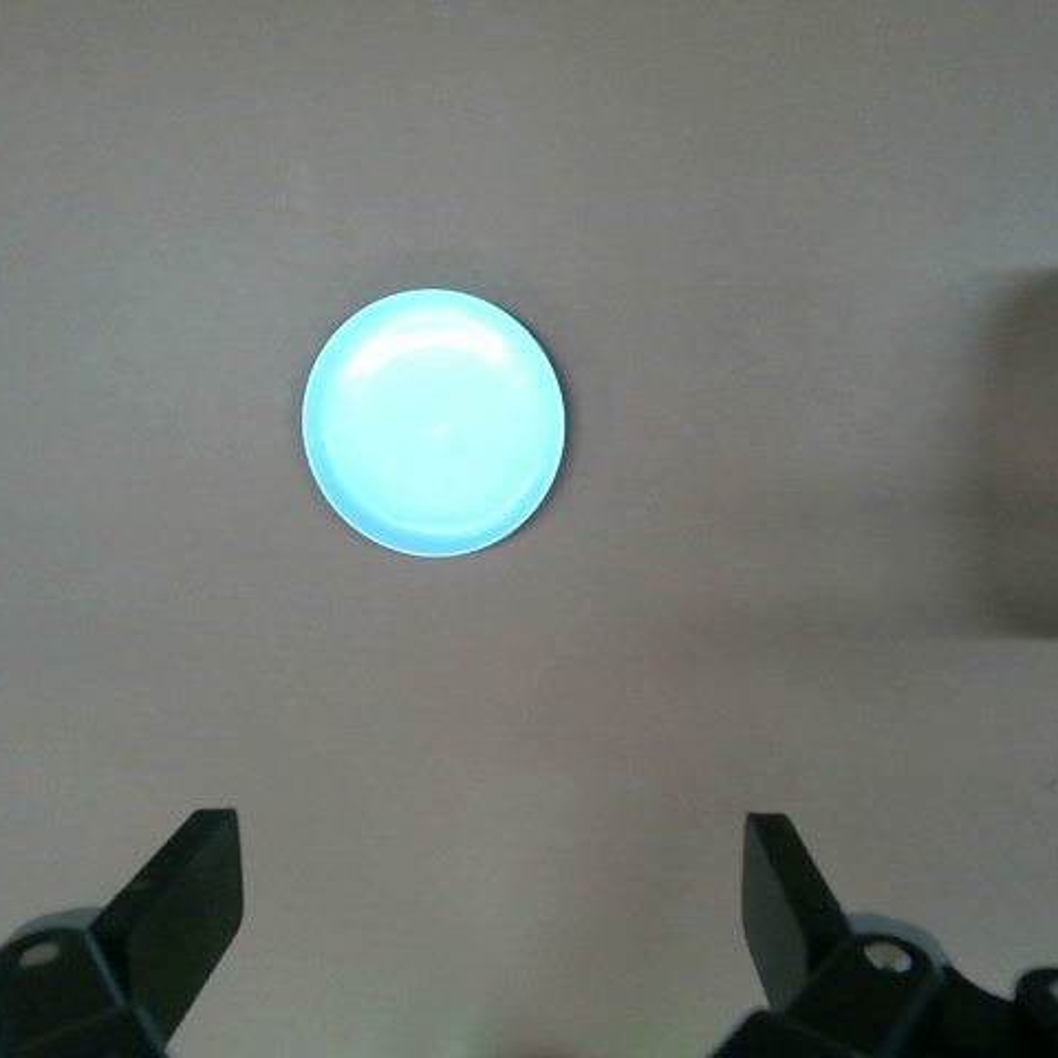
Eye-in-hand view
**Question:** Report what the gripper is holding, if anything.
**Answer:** The gripper is not holding anything.

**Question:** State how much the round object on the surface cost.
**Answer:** I can't tell its price from the photo.

**Question:** What's the z-distance of the blue plate located at (433, 422) from the camera, in m? Round it.
**Answer:** approx. 0.61 meters

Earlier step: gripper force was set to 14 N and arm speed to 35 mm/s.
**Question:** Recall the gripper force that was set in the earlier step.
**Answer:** The gripper force was set to 14 N.

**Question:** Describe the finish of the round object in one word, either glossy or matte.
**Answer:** Glossy

